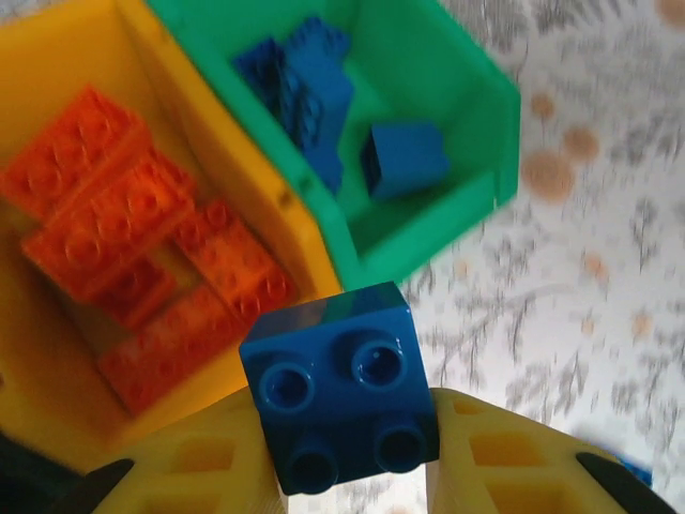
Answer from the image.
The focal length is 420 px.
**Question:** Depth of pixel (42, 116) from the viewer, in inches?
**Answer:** 7.7 in

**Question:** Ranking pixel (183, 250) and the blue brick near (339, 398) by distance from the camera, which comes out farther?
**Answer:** pixel (183, 250)

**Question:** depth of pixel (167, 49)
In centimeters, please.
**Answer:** 17.3 cm

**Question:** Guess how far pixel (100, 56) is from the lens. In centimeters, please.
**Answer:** 18.8 cm

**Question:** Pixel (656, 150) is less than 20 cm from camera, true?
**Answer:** no

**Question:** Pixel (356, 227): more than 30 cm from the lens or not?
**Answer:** no

